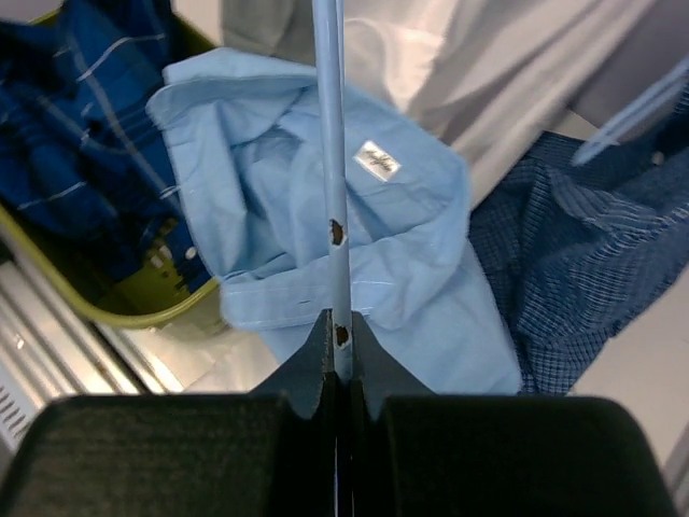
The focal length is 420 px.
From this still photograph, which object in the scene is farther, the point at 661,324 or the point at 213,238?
the point at 661,324

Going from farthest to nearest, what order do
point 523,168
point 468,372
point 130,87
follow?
1. point 523,168
2. point 130,87
3. point 468,372

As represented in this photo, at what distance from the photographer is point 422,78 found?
31.4cm

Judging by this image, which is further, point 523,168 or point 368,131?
point 523,168

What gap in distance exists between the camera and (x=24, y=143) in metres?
0.391

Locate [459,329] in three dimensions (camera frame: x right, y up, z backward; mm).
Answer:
(79, -47, -302)

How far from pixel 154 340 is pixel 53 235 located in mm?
160

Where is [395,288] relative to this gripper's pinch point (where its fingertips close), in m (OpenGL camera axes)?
(0.035, 0.002, -0.149)

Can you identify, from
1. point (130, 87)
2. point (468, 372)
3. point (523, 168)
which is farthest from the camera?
point (523, 168)

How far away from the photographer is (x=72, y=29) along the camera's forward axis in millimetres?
361

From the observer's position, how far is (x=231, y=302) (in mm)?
253

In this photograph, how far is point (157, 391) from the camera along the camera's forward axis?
0.485 metres

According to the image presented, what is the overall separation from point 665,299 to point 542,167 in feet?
0.863

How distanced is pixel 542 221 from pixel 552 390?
191mm

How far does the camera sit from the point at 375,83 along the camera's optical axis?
32.7 cm

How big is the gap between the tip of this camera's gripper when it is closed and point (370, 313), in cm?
14.8

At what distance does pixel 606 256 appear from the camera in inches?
10.92

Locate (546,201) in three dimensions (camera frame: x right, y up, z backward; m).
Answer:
(0.227, 0.070, -0.481)

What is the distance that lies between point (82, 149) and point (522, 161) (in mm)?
492

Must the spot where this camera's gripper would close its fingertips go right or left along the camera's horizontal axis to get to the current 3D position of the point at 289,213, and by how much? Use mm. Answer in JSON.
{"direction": "left", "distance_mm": 47}

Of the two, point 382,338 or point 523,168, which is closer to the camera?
point 382,338

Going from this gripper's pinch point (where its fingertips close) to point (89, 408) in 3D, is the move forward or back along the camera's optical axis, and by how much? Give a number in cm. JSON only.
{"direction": "back", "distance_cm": 11.6}

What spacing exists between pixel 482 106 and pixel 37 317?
0.568 metres

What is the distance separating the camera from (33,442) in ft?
0.105

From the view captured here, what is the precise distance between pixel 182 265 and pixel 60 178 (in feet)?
0.488

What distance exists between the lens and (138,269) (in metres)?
0.510

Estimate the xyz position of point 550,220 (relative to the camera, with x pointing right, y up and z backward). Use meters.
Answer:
(0.225, 0.048, -0.467)
